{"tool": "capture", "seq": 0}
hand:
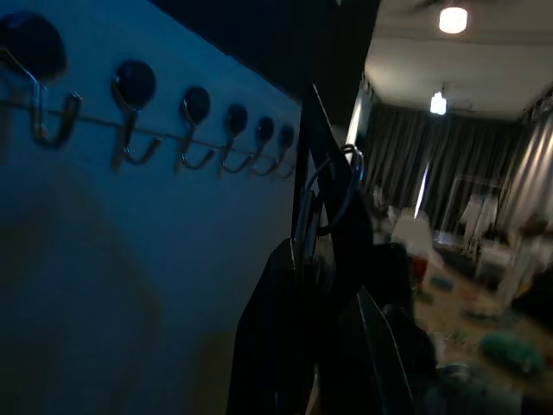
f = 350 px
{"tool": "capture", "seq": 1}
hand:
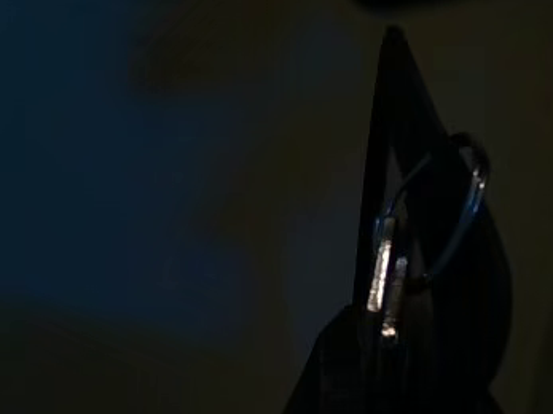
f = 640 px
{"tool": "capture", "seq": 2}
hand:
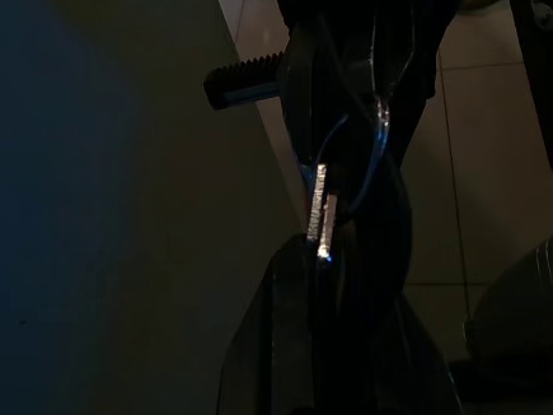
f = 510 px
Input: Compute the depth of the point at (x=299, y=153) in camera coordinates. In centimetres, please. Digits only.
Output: 10.0
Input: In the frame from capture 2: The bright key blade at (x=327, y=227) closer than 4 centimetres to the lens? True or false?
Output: false
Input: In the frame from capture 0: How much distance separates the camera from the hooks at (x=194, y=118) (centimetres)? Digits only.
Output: 21.3
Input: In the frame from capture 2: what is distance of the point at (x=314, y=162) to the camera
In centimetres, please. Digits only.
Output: 9.8
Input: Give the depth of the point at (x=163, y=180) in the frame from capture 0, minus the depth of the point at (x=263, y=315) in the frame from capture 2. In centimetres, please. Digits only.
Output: 12.1
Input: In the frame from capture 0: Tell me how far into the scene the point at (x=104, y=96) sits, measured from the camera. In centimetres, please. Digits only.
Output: 15.5
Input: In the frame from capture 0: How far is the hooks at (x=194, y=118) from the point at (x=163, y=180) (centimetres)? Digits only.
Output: 4.4
